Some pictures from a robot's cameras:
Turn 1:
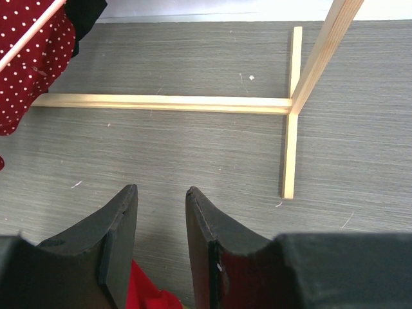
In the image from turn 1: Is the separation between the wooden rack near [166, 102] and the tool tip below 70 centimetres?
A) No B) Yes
B
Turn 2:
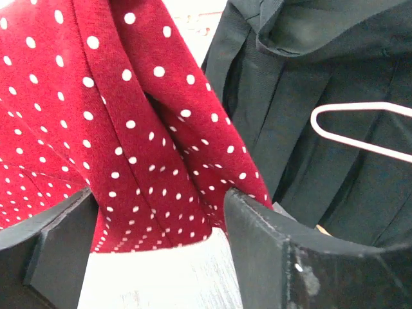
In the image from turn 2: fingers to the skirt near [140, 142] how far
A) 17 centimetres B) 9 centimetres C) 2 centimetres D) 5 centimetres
D
